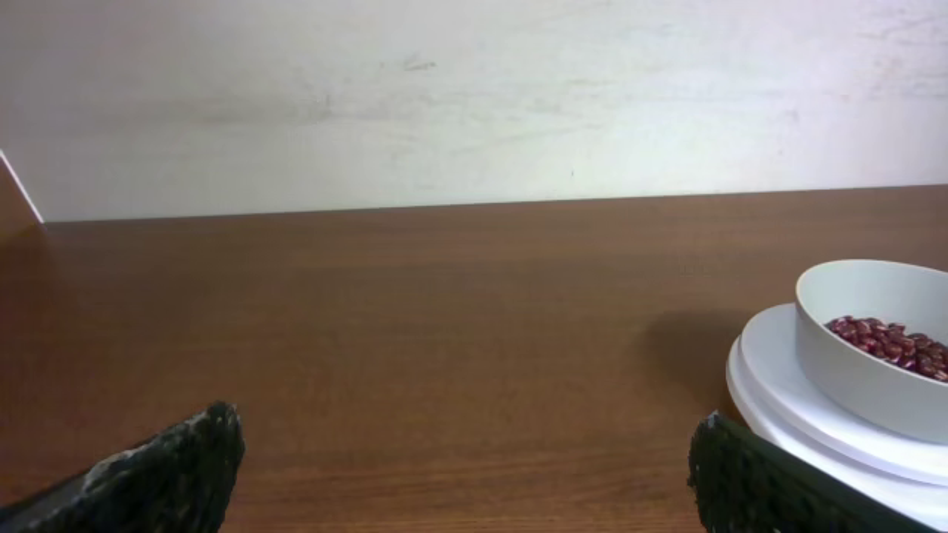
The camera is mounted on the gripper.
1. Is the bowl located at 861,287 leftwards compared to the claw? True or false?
false
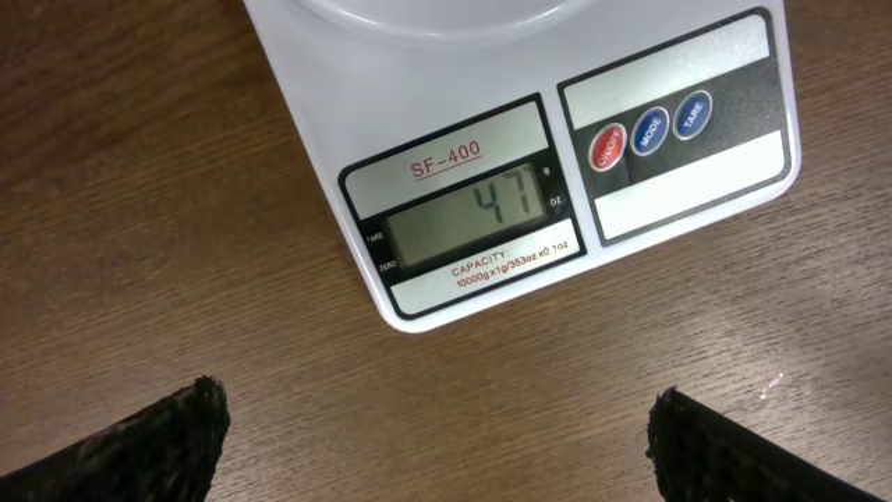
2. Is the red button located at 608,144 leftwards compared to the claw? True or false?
false
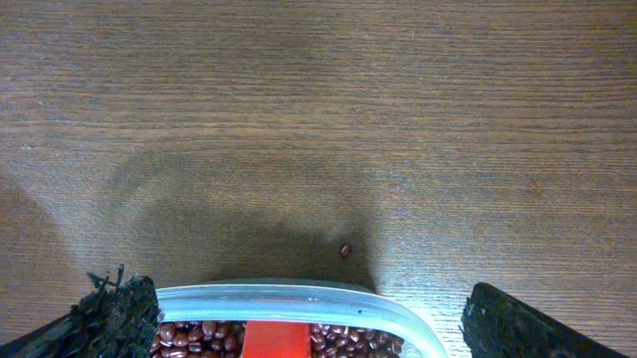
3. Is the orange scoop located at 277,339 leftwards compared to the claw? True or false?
true
